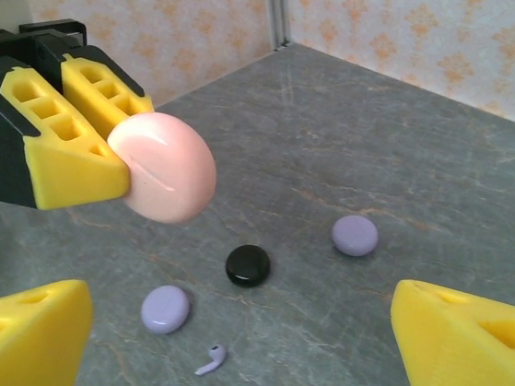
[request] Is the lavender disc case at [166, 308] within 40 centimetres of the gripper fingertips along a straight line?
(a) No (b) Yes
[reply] (b)
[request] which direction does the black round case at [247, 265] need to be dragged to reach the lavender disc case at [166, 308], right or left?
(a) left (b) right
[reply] (a)
